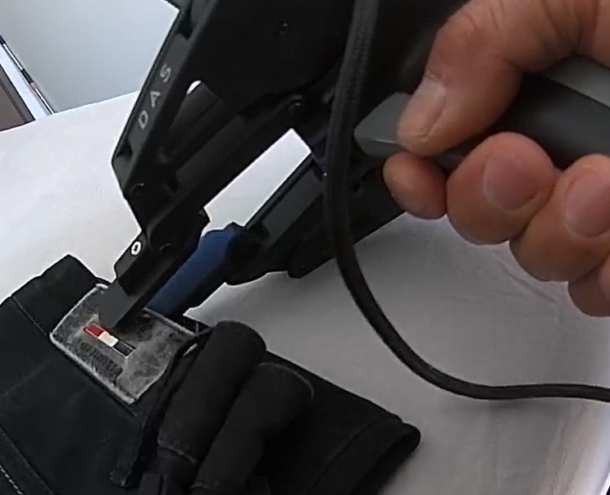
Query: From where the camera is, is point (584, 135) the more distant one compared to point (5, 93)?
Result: no
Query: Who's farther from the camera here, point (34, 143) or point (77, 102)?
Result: point (77, 102)
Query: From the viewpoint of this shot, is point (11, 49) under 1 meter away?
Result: no
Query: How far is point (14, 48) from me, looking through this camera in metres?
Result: around 2.51 meters
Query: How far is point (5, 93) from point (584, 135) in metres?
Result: around 3.25 meters
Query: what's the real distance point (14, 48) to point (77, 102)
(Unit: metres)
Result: around 0.60 meters
